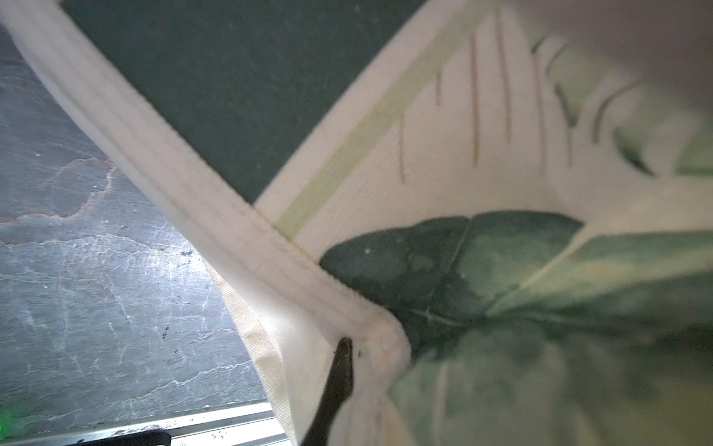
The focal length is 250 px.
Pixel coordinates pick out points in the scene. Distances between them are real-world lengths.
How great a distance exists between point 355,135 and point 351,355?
62mm

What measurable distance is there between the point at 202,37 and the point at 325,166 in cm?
4.3

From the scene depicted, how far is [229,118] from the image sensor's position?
6.3cm

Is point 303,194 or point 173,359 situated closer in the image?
point 303,194

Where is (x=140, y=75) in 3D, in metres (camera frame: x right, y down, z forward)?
(-0.056, -0.034, 0.065)

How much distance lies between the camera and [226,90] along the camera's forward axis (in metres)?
0.063

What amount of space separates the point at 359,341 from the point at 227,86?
7.8 centimetres

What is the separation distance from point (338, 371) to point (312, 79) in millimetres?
76

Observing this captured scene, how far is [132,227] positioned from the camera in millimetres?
155

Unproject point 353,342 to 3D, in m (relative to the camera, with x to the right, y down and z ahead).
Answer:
(0.000, 0.038, 0.081)

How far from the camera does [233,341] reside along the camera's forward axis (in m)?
0.205

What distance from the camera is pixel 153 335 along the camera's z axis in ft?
0.573

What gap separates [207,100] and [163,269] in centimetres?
15.2

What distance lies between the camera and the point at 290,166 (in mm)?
64

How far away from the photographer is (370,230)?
0.068 metres

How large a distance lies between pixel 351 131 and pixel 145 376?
22.9cm

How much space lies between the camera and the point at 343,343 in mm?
81

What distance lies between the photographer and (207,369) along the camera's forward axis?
0.656ft

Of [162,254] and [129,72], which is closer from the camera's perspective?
[129,72]

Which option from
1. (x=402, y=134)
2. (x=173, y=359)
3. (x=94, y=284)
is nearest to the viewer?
(x=402, y=134)

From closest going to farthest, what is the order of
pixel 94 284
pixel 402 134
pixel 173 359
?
pixel 402 134 < pixel 94 284 < pixel 173 359

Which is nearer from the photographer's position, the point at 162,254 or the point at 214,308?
the point at 162,254

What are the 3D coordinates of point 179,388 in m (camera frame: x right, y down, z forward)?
(-0.136, 0.125, 0.193)
